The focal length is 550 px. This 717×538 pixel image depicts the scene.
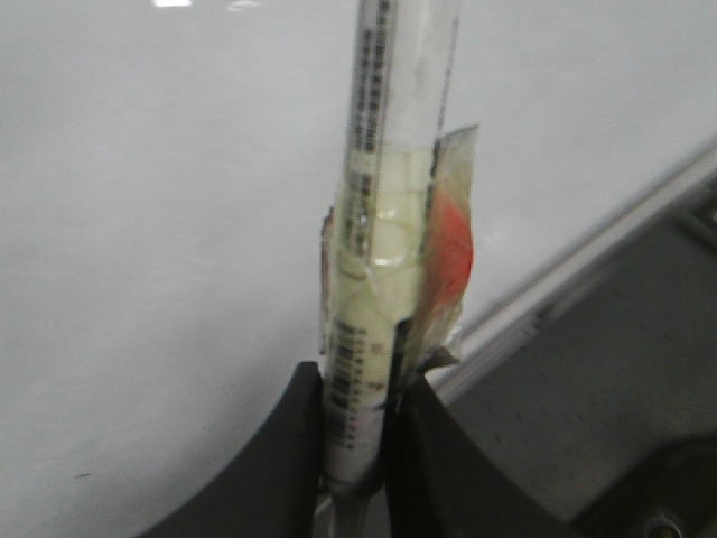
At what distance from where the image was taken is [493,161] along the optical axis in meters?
0.24

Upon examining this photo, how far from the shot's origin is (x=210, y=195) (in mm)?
189

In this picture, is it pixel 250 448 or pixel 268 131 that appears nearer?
pixel 250 448

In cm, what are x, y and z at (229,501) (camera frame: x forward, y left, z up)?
(6.7, 1.6, -3.1)

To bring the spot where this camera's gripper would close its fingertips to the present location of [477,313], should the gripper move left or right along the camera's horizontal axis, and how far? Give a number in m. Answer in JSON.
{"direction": "right", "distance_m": 0.057}

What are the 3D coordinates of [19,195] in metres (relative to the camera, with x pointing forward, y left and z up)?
(0.166, 0.101, 0.015)

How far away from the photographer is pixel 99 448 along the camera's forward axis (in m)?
0.21

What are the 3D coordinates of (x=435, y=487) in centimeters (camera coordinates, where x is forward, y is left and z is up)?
(7.2, -1.0, -3.1)

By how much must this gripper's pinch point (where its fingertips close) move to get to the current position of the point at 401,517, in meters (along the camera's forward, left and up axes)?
(-0.024, -0.007, -0.012)

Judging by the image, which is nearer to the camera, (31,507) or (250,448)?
(250,448)

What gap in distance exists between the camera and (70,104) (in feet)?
0.53

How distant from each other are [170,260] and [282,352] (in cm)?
6.3

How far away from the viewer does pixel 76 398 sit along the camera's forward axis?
0.647 feet

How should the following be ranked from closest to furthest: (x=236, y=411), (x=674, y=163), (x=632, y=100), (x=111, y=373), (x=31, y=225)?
(x=31, y=225) < (x=111, y=373) < (x=236, y=411) < (x=632, y=100) < (x=674, y=163)

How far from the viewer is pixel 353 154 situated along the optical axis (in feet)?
0.28

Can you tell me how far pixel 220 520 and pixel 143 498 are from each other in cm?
19.2

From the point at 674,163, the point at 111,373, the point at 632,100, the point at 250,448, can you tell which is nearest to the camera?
the point at 250,448

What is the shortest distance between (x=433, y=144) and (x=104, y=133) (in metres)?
0.12

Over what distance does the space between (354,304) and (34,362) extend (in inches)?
5.82

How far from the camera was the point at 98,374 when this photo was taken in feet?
0.65

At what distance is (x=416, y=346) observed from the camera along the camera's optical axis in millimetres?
97

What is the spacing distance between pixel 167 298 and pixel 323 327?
0.379ft

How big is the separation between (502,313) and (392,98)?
20.5 cm

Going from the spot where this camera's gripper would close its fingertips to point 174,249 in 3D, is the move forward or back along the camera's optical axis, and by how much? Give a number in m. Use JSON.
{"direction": "forward", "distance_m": 0.075}

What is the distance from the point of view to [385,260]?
0.284ft

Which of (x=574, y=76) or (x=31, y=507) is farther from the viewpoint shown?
(x=574, y=76)

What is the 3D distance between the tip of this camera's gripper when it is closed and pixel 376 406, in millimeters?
23
